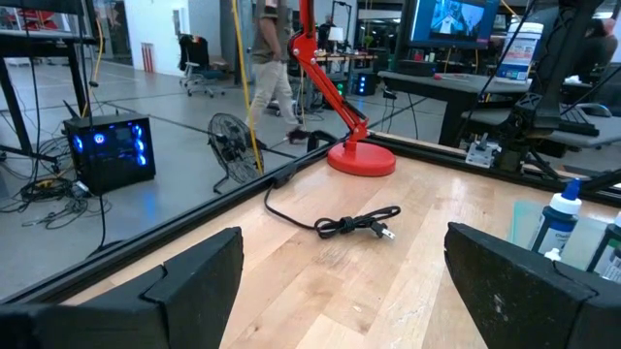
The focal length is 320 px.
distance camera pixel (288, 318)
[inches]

Approximately 12.2 inches.

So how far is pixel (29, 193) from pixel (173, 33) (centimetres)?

Around 400.1 centimetres, point to point.

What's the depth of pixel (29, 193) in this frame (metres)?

Around 2.048 metres.

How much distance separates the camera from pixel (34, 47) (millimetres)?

Looks like 1976 millimetres.

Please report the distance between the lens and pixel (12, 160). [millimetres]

The depth is 2484 millimetres.

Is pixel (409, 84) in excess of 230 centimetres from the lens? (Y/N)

N

